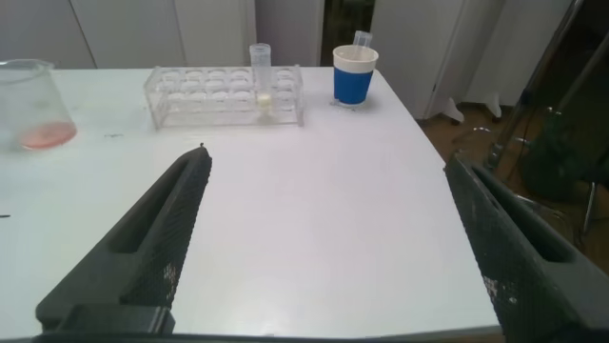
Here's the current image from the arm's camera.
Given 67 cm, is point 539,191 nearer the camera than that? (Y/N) N
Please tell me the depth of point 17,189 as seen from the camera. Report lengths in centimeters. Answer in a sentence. The distance from the camera to point 17,189 is 38.1 cm.
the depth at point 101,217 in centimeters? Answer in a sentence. The camera sees point 101,217 at a depth of 35.3 cm.
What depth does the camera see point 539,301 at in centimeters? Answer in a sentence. Along the camera's viewing axis, point 539,301 is 7.2 cm out.
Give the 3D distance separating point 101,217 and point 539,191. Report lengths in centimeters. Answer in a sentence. The 3D distance between point 101,217 and point 539,191 comes to 166.2 cm.
